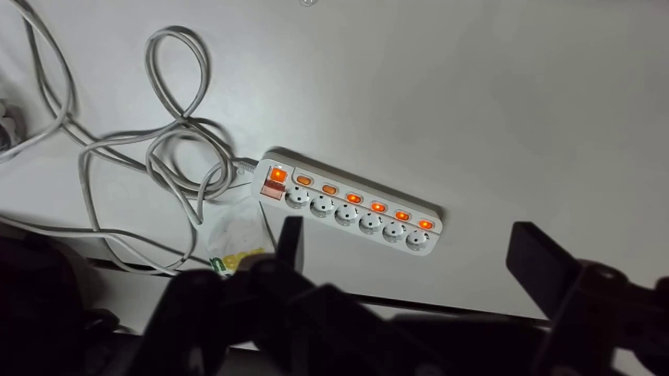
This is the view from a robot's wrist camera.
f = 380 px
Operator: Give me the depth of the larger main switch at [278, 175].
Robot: About 59.4 centimeters from the camera.
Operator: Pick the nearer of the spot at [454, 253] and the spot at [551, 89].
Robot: Looks like the spot at [551, 89].
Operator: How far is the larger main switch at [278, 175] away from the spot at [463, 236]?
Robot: approx 33.9 centimeters
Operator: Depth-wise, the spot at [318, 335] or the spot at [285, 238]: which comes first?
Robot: It's the spot at [318, 335].
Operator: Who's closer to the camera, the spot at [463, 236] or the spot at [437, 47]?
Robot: It looks like the spot at [437, 47] is nearer.
